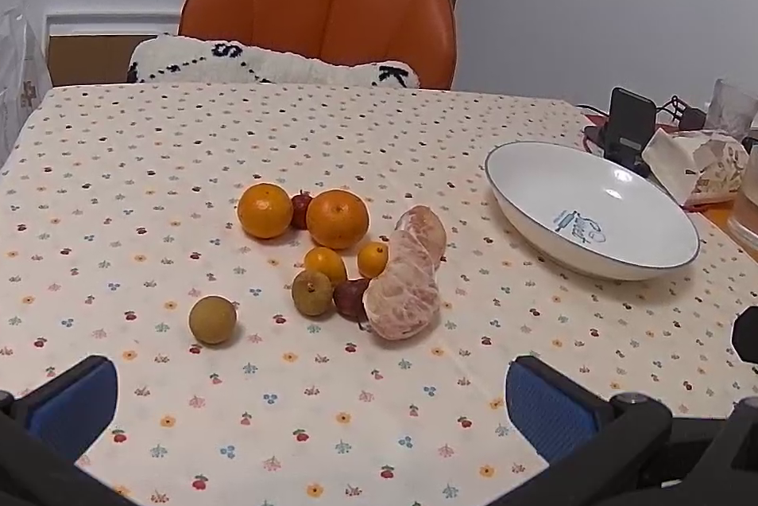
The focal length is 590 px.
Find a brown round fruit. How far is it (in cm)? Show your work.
Location: (211, 319)
Edge pixels: (212, 296), (212, 344)
Size in pixels = 344 - 296 = 48 px
True size ≈ 2.7 cm
Distance from the camera = focal length * true size / size in pixels = 590 * 2.7 / 48 = 33.2 cm
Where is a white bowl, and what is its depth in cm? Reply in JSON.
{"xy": [591, 215], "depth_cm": 51.4}
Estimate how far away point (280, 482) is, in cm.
25.5
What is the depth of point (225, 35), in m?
0.982
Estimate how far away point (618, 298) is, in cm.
41.5
